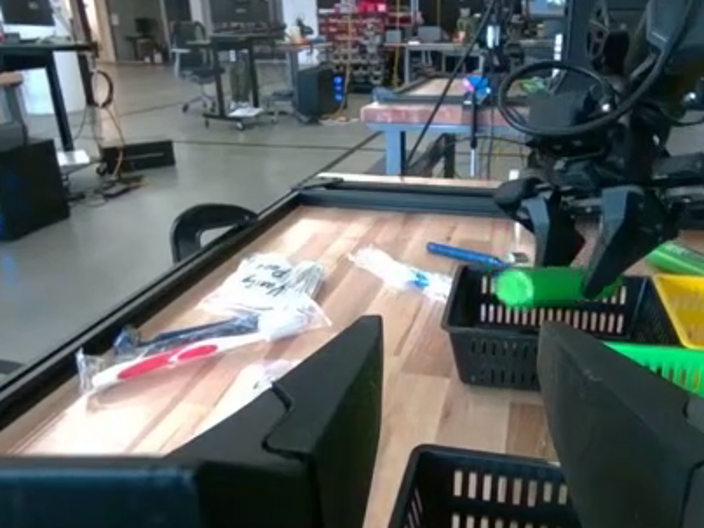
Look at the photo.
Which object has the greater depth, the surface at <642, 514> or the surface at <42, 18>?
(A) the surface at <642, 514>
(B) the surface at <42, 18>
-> (B)
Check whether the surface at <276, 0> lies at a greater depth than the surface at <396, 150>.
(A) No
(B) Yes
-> (B)
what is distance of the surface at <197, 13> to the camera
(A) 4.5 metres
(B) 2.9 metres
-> (A)
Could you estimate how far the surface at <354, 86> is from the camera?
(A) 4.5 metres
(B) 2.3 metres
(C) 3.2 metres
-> (A)
